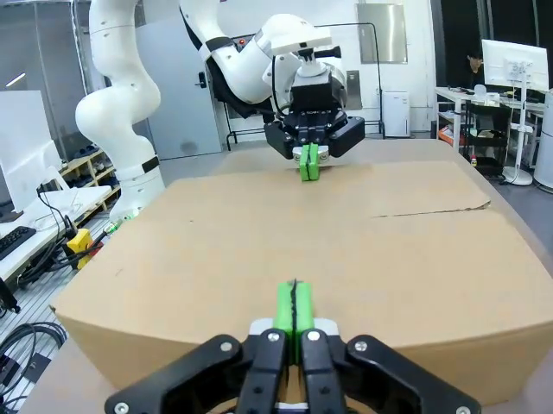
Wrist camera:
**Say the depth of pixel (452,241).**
I'd estimate 19.7 cm.

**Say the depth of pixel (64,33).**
I'd estimate 234.8 cm.

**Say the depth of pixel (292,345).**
I'd estimate 11.4 cm.

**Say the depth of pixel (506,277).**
I'd estimate 15.5 cm.

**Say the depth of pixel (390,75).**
I'd estimate 345.6 cm.

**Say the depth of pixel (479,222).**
I'd estimate 21.0 cm.

